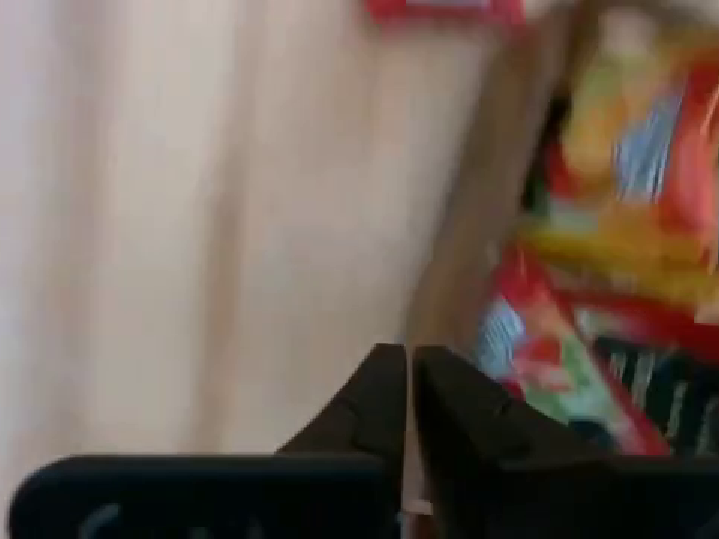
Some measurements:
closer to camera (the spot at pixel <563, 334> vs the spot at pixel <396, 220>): spot at pixel <563, 334>
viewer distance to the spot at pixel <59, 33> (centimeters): 16
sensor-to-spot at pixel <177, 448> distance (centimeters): 18
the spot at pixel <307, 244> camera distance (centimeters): 18
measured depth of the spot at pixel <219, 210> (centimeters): 18
